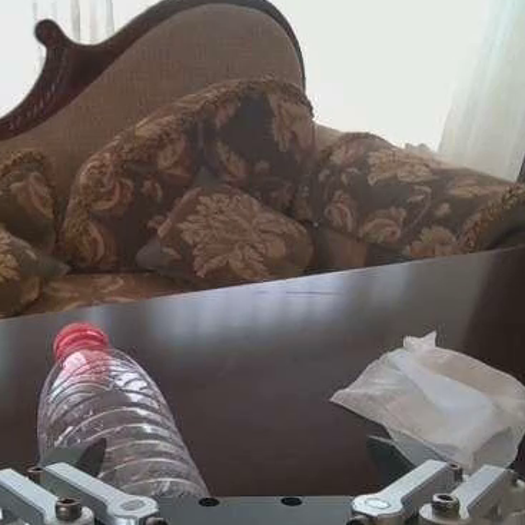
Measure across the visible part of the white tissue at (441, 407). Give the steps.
True size ~ 9.7 cm
Edge pixels: (368, 366), (517, 450)
Size in the image = sqrt((517 - 368)**2 + (450 - 366)**2) = 171 px
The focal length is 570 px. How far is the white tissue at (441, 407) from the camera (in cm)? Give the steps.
Depth = focal length * true size / size in the image = 570 * 9.7 / 171 = 32.3 cm
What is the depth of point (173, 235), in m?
1.310
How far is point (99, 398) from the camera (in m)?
0.246
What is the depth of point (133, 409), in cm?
24.0
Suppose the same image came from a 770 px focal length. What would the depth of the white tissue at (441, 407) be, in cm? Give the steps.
Depth = focal length * true size / size in the image = 770 * 9.7 / 171 = 43.7 cm
